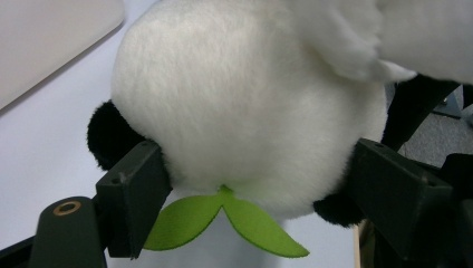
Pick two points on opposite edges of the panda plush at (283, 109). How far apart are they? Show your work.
Physical span ≈ 10.4 cm
Edges: (114, 71), (381, 132)
Apparent span = √((381 - 114)² + (132 - 71)²) = 274 px
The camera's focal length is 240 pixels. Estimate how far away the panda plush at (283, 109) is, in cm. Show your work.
Distance = focal length · physical span / apparent span = 240 · 10.4 / 274 = 9.1 cm
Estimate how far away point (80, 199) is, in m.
0.066
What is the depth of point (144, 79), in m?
0.080
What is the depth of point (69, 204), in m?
0.064
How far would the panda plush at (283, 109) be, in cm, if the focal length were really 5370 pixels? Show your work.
Distance = focal length · physical span / apparent span = 5370 · 10.4 / 274 = 203.8 cm
